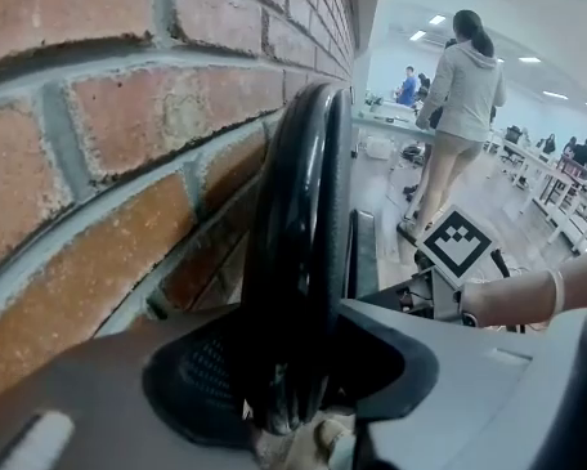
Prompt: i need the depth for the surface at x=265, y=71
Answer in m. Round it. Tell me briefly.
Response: Approximately 0.16 m.

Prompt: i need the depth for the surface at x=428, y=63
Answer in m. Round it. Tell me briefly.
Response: Approximately 2.56 m.

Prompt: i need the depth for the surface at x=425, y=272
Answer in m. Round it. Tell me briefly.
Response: Approximately 0.19 m.

